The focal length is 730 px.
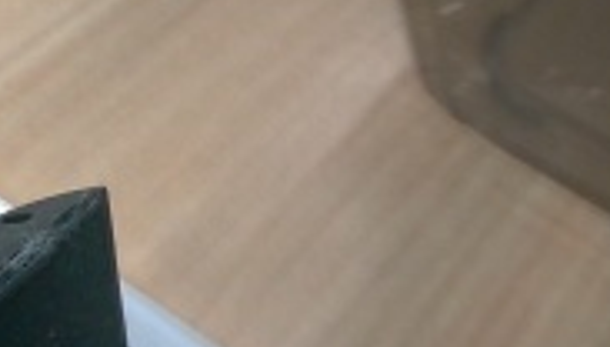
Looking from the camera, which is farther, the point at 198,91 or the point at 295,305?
the point at 198,91

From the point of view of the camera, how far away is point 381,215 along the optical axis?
0.15m

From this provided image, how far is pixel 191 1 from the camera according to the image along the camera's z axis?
0.20 m

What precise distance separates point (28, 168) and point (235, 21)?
0.06 meters

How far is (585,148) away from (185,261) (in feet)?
0.29

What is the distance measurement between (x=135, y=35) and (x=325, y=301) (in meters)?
0.09

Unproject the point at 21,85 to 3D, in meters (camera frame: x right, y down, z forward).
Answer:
(-0.069, -0.022, 0.192)

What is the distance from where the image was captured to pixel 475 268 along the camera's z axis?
0.474 ft

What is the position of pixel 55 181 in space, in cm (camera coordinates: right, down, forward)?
(-5.6, 0.2, 17.5)

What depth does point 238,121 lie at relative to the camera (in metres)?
0.17

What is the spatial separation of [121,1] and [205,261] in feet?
0.27

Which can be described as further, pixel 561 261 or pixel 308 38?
pixel 308 38

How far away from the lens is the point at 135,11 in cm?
19.8

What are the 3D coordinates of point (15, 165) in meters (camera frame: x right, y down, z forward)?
(-0.066, -0.002, 0.179)

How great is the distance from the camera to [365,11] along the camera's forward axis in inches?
7.24

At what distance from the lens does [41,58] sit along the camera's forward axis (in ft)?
0.64

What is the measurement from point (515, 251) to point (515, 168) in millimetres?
20

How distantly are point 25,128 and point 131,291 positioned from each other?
0.183 feet

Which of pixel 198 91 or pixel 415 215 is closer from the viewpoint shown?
pixel 415 215

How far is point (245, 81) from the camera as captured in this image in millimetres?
180

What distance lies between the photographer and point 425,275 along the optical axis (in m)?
0.15
